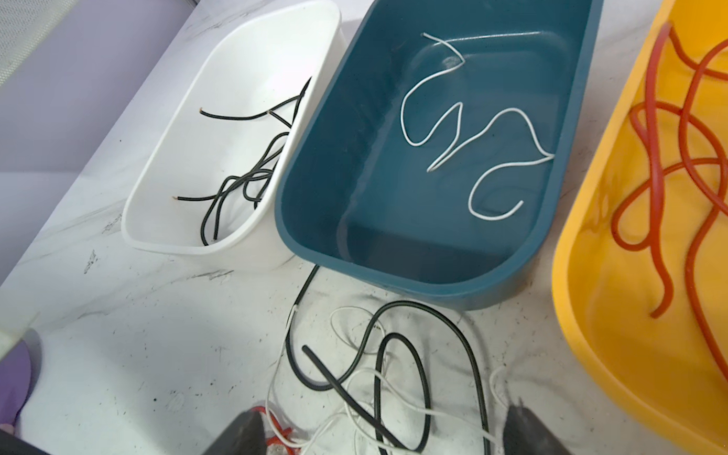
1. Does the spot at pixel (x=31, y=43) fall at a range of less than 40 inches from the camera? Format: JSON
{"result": true}
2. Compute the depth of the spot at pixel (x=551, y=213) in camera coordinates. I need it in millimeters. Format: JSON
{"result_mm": 148}
